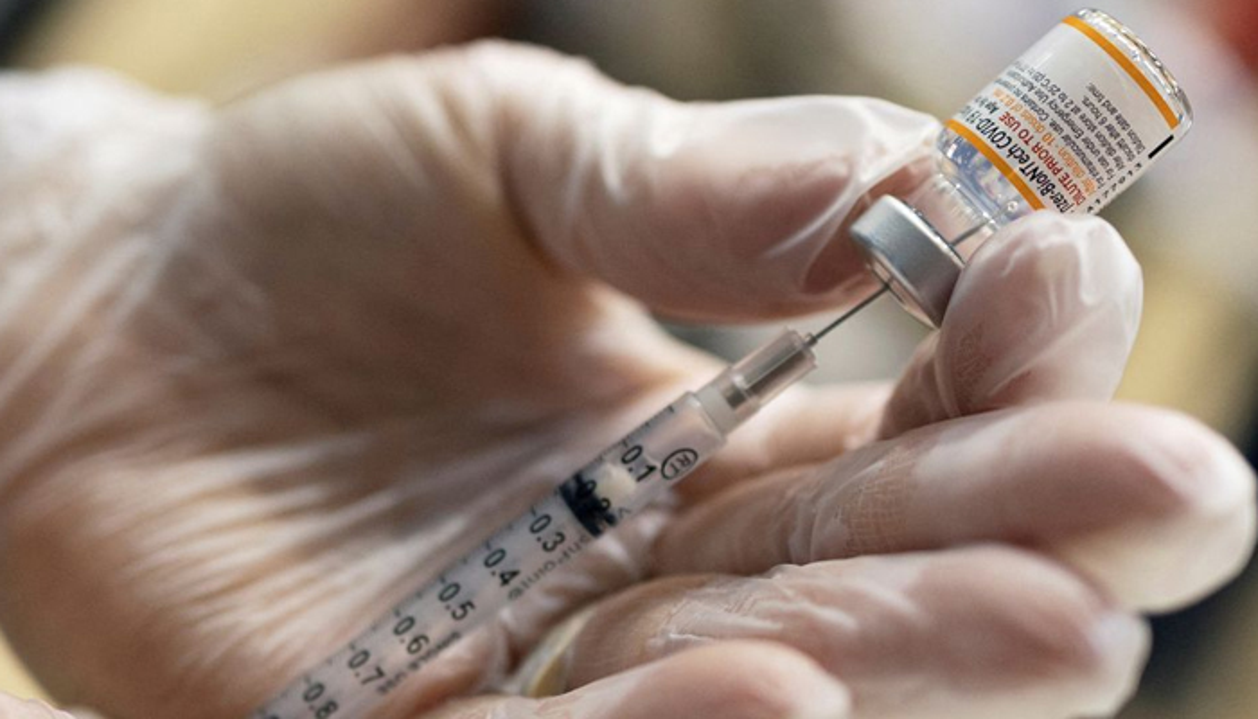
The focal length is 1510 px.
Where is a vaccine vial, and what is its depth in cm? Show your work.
Location: (1028, 153)
Opposite edges: (874, 272), (1154, 56)
Apparent span = √((1154 - 874)² + (272 - 56)²) = 354 px
Real span ≈ 3.5 cm
Depth = focal length × real span / apparent span = 1510 × 3.5 / 354 = 14.9 cm
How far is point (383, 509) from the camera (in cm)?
21.2
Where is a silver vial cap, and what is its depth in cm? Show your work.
Location: (908, 257)
Opposite edges: (872, 205), (946, 311)
Apparent span = √((946 - 872)² + (311 - 205)²) = 129 px
Real span ≈ 1.3 cm
Depth = focal length × real span / apparent span = 1510 × 1.3 / 129 = 15.2 cm
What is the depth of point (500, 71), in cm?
21.3
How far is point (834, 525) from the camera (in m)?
0.16
